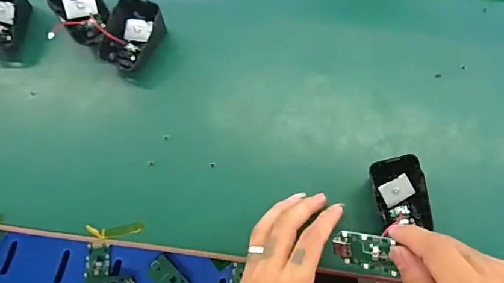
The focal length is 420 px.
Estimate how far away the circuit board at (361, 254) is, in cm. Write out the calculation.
Endpoints: (332, 239), (398, 279)
Physical size ≈ 5.8 cm
Apparent size = √((398 - 332)² + (279 - 239)²) = 77 px
Distance from the camera = focal length × physical size / apparent size = 420 × 5.8 / 77 = 31.6 cm
